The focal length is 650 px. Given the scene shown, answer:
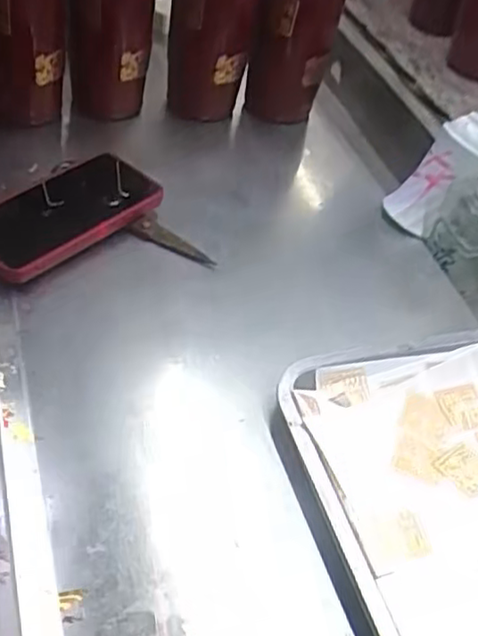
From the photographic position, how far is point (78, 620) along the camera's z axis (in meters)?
0.325

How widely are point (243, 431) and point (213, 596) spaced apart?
0.121m

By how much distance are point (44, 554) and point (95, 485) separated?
0.182 ft

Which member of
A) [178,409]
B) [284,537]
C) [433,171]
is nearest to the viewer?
[284,537]

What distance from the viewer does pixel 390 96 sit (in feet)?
3.095

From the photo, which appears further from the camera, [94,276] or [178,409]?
[94,276]

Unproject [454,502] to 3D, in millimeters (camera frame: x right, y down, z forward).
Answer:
(139, 121, 424)

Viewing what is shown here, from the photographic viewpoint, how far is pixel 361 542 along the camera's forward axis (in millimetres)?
385

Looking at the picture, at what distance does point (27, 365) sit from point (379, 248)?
1.229 ft

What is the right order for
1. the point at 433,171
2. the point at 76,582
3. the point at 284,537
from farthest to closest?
the point at 433,171 → the point at 284,537 → the point at 76,582

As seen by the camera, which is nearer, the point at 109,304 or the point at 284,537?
the point at 284,537

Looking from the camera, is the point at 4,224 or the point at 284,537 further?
the point at 4,224

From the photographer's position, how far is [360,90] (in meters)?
0.923

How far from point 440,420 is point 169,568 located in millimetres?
222

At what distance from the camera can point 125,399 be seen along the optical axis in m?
0.445

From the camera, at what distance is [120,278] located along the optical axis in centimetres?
52.8

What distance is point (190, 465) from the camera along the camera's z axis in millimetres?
409

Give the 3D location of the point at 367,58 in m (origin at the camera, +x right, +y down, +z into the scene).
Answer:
(0.157, -0.319, 0.905)

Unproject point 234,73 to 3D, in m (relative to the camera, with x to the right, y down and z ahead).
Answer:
(-0.008, -0.252, 0.739)

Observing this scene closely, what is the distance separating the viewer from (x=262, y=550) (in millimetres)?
377

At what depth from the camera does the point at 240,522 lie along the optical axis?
0.387 meters

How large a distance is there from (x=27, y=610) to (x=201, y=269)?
317 mm

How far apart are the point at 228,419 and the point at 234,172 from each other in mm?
355
